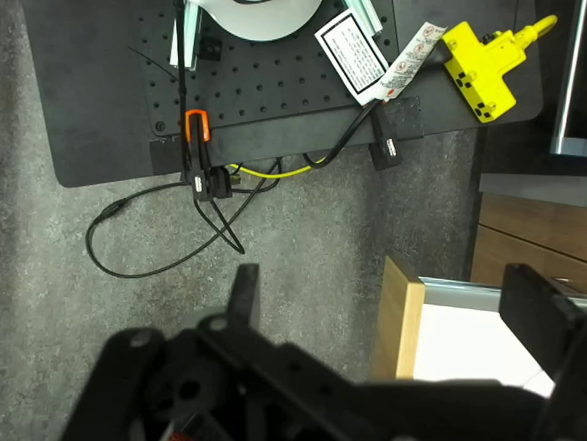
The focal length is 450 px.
Query: Compute the depth of the point at [380, 218] in camera coordinates. A rough figure will do.
Result: Depth: 4 feet.
Query: In this picture, how far from the camera is the point at [474, 150]? A rough figure will do.
Result: Approximately 4 feet.
Query: Checking: how far is the point at [115, 30] from my camera right now? A rough figure will do.
Result: About 2 feet.
Query: Can you estimate how far the point at [474, 150] is from the point at [380, 218]? A rough figure will do.
Result: I get 1 foot.
Query: Is it the case that the point at [44, 258] is closer to the camera than the point at [400, 78]? Return a boolean.
Result: false
Query: What's the distance to the point at [329, 108] from the camera position? A rough figure will do.
Result: The point at [329, 108] sits about 2 feet away.
Query: distance from camera to the point at [128, 278]? A rough figure will do.
Result: Around 4 feet.
